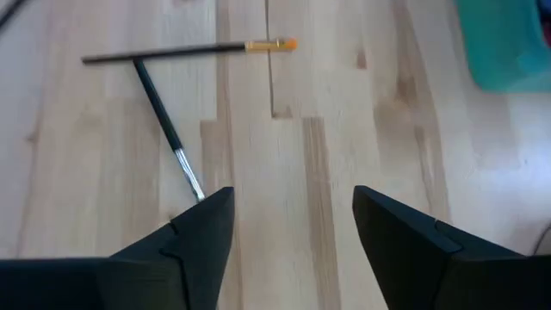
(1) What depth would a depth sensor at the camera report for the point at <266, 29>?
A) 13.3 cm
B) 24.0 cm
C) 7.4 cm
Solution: B
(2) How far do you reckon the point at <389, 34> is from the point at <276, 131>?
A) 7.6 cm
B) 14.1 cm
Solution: B
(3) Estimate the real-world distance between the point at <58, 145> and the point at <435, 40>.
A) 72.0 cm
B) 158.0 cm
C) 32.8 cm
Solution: C
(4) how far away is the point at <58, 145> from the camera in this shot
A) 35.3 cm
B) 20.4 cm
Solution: B
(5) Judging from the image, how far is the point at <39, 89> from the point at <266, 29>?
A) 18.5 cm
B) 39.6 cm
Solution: A
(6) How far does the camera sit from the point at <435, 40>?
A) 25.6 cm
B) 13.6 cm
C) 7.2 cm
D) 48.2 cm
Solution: A
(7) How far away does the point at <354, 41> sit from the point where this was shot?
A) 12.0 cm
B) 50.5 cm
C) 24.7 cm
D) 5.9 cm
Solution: C
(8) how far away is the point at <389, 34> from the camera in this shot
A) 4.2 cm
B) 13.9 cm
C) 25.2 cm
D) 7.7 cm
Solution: C
